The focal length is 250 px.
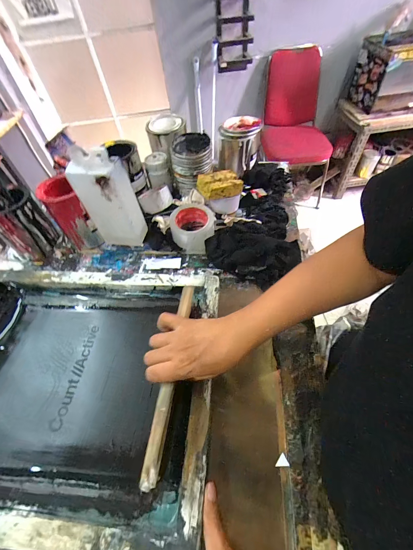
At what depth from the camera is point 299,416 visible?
381 millimetres

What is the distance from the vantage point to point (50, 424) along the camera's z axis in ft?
1.314

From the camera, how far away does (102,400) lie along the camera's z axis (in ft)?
1.374

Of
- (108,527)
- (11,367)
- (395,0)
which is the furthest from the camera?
(395,0)

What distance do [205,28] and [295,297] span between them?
196.2 cm

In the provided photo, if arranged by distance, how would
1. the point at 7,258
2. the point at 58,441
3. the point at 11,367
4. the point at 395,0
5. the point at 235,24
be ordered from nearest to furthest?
1. the point at 58,441
2. the point at 11,367
3. the point at 7,258
4. the point at 235,24
5. the point at 395,0

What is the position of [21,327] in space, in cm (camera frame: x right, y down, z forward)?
(-37.5, 10.7, 50.8)

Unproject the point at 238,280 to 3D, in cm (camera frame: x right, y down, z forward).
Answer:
(7.0, 1.1, 54.6)

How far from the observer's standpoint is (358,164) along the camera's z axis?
1.813 metres

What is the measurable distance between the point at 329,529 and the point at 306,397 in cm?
14.8

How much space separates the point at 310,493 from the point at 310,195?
2.021 metres

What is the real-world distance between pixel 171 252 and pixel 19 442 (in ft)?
1.410

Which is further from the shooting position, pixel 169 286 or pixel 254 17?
pixel 254 17

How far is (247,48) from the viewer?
1.507 m

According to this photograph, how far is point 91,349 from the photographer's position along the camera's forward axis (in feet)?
1.536

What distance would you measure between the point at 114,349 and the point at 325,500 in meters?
0.385

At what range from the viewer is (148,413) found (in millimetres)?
405

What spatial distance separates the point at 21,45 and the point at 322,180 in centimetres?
225.4

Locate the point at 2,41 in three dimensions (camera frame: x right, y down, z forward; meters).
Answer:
(-1.189, -1.365, 1.460)

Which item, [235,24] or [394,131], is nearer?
[235,24]

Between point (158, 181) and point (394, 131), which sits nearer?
point (158, 181)

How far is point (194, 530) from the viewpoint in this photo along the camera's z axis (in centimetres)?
29.0

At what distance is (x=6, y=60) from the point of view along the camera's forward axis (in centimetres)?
151.8
